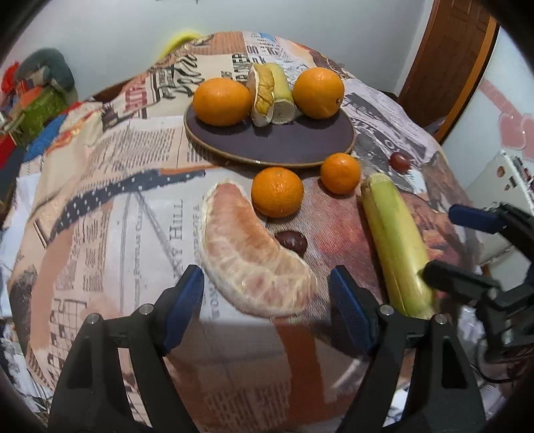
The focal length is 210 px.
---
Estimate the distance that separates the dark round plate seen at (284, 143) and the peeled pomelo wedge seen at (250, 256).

13.5 cm

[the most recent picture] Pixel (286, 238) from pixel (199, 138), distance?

12.0 cm

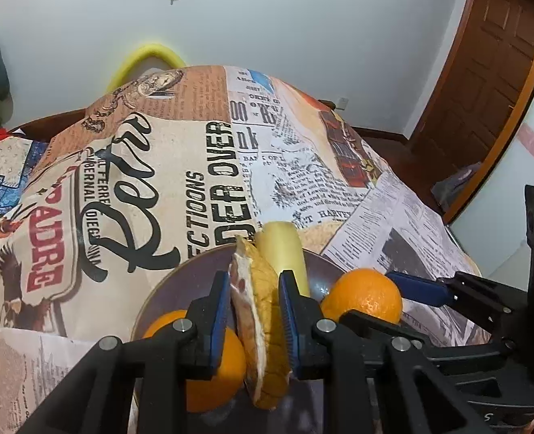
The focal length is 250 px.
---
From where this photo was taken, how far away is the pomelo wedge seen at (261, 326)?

12.1 cm

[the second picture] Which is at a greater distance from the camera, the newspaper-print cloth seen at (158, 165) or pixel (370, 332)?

the newspaper-print cloth seen at (158, 165)

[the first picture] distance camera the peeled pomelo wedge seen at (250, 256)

10.8 cm

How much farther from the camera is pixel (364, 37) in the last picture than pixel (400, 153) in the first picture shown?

101.9 cm

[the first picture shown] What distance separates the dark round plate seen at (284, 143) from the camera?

20.0 cm

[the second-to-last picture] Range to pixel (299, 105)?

20.9 cm

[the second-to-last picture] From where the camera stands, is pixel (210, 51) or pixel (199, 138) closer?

pixel (199, 138)

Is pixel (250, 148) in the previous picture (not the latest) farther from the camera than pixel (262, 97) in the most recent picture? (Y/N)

N

